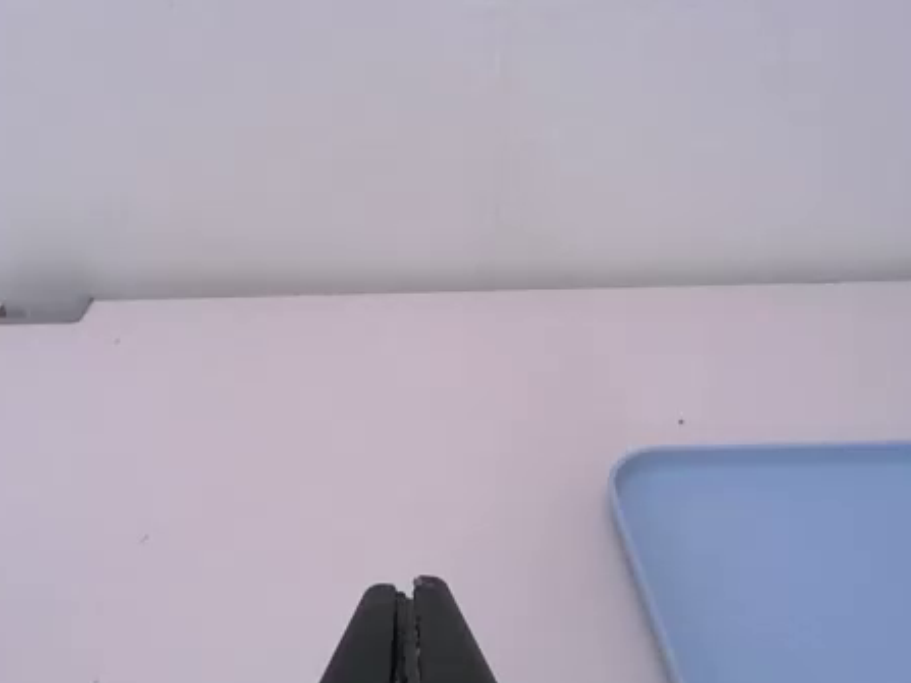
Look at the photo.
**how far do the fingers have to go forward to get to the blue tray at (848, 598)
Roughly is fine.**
18 centimetres more.

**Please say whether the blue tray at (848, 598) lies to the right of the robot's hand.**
yes

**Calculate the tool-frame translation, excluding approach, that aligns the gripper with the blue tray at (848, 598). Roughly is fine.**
The gripper should go 19 centimetres right and 18 centimetres down.

